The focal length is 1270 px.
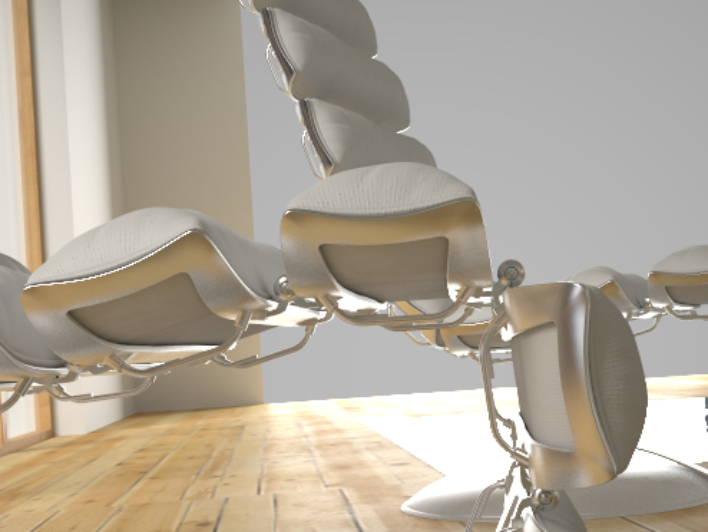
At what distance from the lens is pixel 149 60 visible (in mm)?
7577

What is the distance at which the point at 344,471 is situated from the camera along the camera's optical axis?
2872 mm

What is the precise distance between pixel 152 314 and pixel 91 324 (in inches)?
1.5

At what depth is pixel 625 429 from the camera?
2.51 ft

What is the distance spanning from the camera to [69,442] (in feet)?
15.7

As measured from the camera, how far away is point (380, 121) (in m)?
2.41

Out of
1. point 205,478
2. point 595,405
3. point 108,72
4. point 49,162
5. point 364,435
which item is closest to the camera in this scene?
point 595,405

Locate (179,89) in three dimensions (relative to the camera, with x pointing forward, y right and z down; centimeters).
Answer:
(758, -102, -103)

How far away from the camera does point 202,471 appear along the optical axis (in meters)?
3.13

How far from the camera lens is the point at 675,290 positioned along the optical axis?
181 cm

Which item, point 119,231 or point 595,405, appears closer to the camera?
point 595,405

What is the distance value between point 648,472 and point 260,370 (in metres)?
5.61

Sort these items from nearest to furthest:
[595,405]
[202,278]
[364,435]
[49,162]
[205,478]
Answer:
[595,405] → [202,278] → [205,478] → [364,435] → [49,162]

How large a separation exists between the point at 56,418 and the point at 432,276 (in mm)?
4693

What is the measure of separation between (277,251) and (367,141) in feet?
3.08

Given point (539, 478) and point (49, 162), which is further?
point (49, 162)

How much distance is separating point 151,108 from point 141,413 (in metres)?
1.78

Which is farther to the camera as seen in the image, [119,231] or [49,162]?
[49,162]

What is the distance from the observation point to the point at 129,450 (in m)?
4.07

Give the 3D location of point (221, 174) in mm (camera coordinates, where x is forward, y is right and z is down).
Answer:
(7559, -775, -536)

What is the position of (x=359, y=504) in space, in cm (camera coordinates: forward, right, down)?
(222, 1, 42)

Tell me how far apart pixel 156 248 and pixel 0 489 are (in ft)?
7.80

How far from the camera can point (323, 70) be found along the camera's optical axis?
2.08 m
